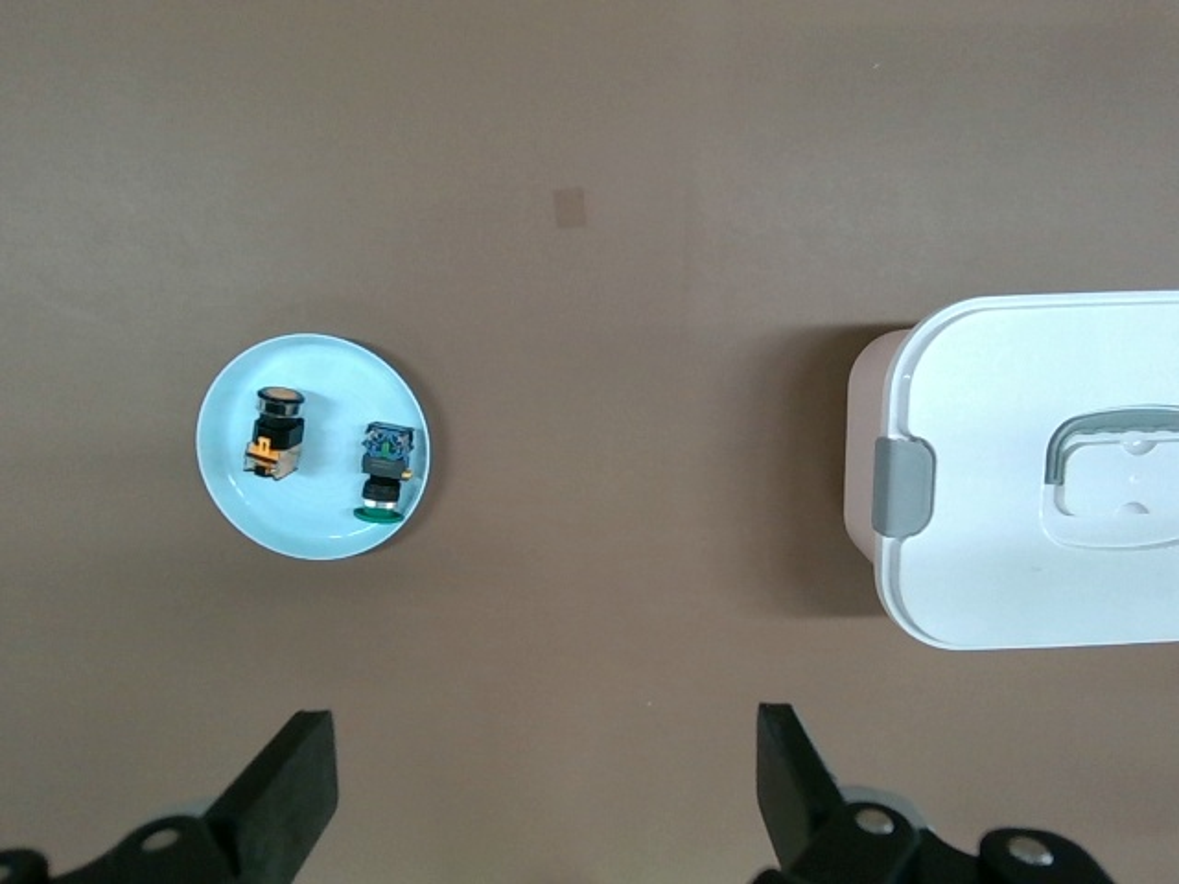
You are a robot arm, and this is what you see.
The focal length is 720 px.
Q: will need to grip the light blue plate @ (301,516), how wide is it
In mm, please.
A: 184 millimetres
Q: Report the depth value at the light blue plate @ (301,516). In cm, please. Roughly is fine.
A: 60 centimetres
